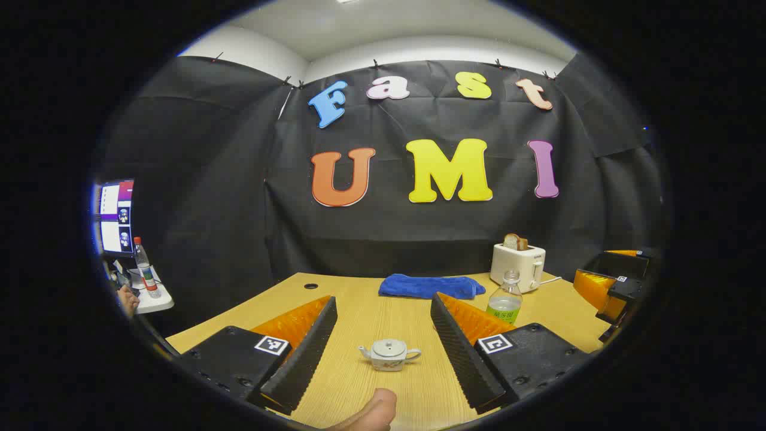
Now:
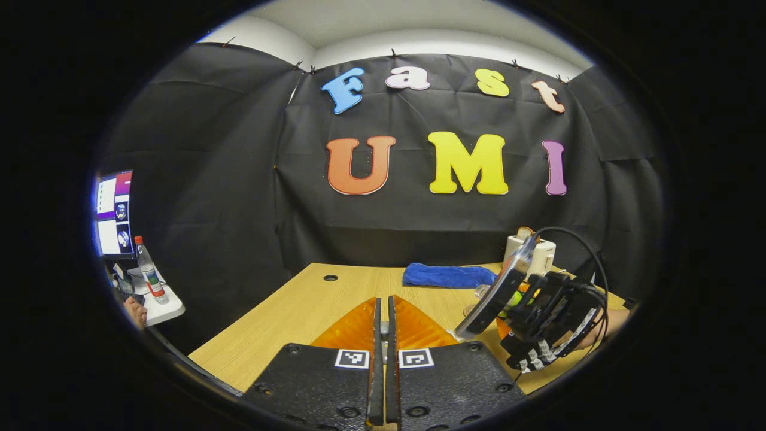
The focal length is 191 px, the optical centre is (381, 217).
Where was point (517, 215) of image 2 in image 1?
[504, 221]
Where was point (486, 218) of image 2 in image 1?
[469, 226]
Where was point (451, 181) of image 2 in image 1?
[431, 190]
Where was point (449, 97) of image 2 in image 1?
[429, 104]
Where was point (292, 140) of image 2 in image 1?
[281, 155]
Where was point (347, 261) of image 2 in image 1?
[331, 271]
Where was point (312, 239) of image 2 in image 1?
[299, 249]
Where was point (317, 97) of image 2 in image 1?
[304, 112]
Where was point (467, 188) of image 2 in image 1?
[447, 196]
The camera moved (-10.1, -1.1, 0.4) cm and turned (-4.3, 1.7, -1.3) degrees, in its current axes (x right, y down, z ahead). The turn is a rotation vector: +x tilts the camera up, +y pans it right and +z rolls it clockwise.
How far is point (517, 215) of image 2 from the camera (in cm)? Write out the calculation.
Match in image 1: (504, 221)
Lens distortion: too large to triangulate
Depth ~ 65.7 cm
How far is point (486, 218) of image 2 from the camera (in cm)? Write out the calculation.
Match in image 1: (469, 226)
Lens distortion: too large to triangulate
Depth ~ 68.1 cm
